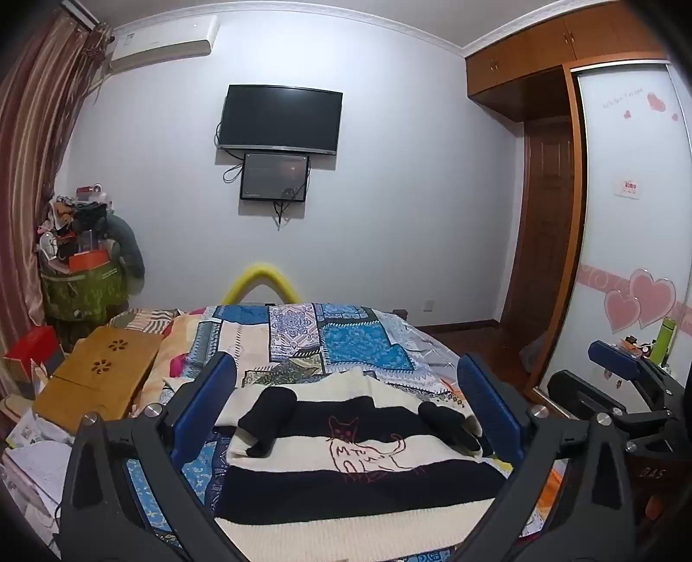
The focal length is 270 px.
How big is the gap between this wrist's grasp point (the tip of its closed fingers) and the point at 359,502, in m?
0.245

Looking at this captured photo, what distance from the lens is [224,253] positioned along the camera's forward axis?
1545 mm

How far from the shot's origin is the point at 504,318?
2.213 metres

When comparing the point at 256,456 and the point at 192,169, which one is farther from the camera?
the point at 192,169

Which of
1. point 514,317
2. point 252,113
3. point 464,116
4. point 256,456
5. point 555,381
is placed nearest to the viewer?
point 555,381

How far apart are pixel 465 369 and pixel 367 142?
1.768 meters

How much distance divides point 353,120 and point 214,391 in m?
1.803

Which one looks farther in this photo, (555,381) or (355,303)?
(355,303)

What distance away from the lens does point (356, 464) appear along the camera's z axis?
0.317 m

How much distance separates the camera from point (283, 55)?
126.7 centimetres

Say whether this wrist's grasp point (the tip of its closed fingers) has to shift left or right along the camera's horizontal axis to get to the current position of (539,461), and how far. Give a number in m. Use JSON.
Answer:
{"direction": "right", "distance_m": 0.052}

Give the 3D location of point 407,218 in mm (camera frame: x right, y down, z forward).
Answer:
(429, -427, 1817)

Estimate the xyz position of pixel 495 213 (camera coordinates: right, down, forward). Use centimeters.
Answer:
(131.3, -57.8, 203.5)

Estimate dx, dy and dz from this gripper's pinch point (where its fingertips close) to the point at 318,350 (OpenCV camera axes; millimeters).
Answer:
(-82, 173, 623)

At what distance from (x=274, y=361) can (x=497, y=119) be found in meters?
2.521

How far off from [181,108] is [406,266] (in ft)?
6.362

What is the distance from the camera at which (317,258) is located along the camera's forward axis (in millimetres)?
1722

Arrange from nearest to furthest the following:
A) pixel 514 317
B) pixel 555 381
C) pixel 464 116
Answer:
pixel 555 381
pixel 464 116
pixel 514 317

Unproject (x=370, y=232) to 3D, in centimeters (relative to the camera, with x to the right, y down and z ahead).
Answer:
(15.6, -31.0, 177.1)

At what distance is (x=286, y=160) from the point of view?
4.689ft

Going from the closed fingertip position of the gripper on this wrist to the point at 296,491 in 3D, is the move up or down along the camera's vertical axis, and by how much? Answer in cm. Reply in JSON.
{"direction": "down", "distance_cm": 22.9}

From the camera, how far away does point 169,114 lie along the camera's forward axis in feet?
3.888

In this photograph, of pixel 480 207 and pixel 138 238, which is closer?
pixel 138 238

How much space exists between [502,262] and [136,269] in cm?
296.5

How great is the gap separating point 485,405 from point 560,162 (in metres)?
2.398

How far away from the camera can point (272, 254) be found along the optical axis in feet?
5.366

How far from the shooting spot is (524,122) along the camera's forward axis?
5.796 ft
